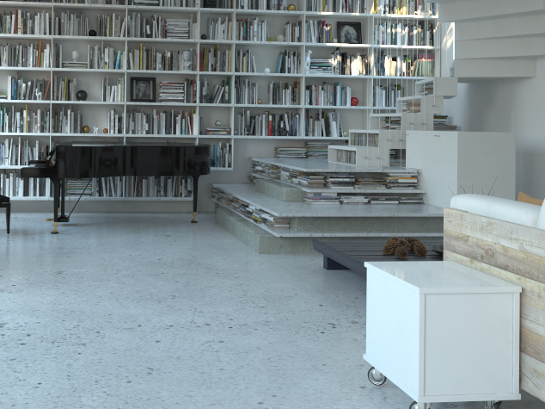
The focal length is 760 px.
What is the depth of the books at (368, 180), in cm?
709.4
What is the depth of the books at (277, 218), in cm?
646.8
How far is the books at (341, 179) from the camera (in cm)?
704.3
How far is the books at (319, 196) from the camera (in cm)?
691.4
